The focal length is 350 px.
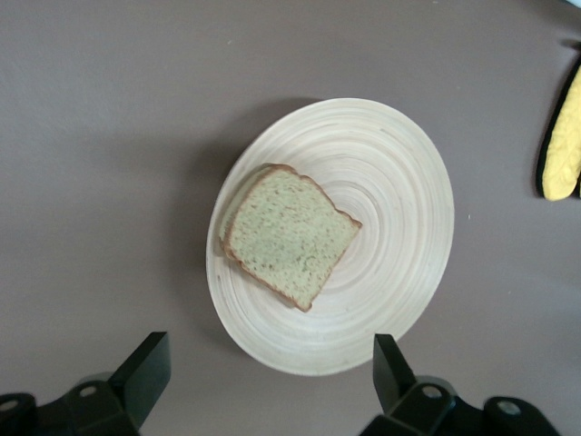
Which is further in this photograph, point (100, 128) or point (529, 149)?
point (529, 149)

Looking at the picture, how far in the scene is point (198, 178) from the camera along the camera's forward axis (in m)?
0.343

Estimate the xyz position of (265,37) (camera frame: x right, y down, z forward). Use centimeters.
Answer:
(-2.7, -17.8, 33.9)

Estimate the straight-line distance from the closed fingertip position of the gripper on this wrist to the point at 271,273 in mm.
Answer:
185

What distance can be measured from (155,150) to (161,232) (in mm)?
78

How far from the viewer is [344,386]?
1.590 ft

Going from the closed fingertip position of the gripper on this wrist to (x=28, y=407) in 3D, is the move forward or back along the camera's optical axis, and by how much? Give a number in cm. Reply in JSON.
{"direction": "back", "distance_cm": 6.1}

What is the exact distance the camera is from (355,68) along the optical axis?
0.387 m

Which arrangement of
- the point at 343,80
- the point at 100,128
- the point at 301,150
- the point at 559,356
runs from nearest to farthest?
the point at 100,128 → the point at 301,150 → the point at 343,80 → the point at 559,356

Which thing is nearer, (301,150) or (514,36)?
(301,150)

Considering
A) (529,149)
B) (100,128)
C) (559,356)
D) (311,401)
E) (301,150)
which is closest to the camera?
(100,128)

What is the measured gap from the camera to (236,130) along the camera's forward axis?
0.349 m

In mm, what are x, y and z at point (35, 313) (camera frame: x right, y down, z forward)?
(-227, 81, 308)

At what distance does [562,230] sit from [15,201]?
0.769 meters

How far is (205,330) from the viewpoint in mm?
382

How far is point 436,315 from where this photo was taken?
52.7 centimetres

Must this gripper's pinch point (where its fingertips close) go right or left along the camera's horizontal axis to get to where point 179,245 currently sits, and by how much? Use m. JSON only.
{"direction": "left", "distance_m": 0.103}

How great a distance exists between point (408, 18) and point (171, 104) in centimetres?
28.5

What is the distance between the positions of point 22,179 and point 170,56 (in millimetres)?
159

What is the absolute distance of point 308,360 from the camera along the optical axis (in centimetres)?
40.7

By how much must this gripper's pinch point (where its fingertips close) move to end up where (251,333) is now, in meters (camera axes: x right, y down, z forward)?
(-0.033, 0.055, 0.204)

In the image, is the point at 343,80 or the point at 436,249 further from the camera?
the point at 436,249

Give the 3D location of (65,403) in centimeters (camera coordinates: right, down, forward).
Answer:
(-6.7, 5.4, 10.3)

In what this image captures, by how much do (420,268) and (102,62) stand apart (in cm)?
40.9

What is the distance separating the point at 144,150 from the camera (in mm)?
316

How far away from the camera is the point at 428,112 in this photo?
0.441 m

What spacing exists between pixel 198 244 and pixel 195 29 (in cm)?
20.1
